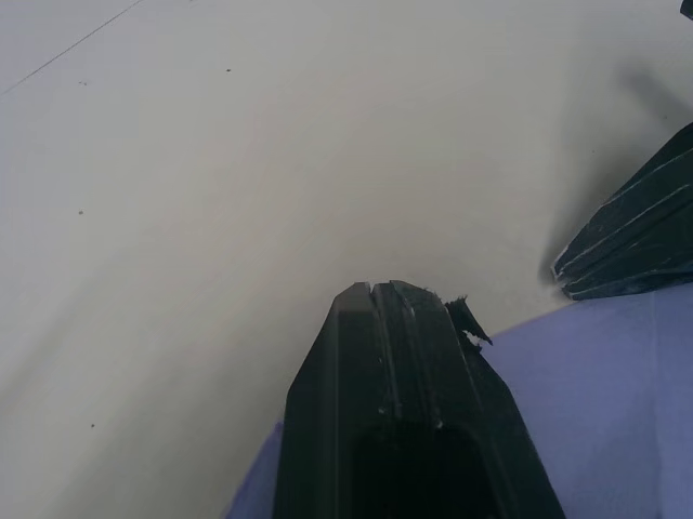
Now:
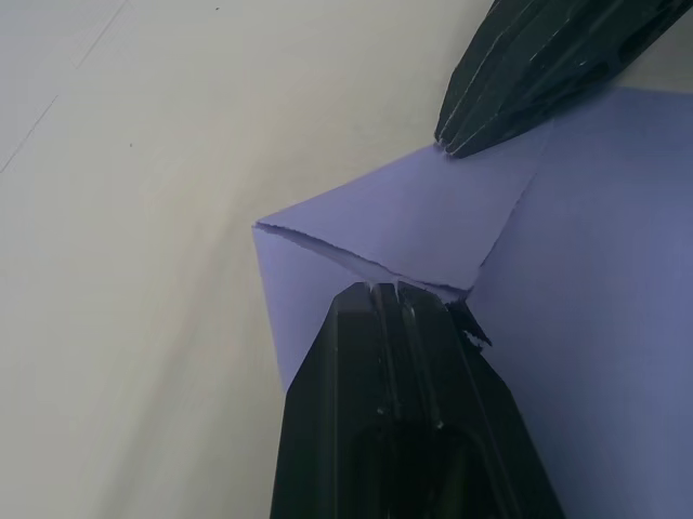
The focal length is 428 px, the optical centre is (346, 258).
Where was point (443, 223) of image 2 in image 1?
hidden
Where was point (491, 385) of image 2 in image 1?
on the gripper
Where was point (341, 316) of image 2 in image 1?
on the gripper
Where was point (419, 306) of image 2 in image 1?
on the gripper
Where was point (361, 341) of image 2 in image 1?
on the gripper
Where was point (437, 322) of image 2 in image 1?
on the gripper
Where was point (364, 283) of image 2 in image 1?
on the gripper
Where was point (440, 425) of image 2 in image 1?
on the gripper
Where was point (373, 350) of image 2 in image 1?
on the gripper
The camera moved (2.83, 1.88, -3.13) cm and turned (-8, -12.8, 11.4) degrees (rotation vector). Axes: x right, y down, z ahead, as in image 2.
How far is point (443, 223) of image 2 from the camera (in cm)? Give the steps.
In image 1: hidden, so can't triangulate
Depth by eye ≈ 10.3 cm
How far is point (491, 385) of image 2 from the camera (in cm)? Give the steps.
In image 1: it moves with the camera, so can't triangulate
Depth by eye ≈ 6.1 cm
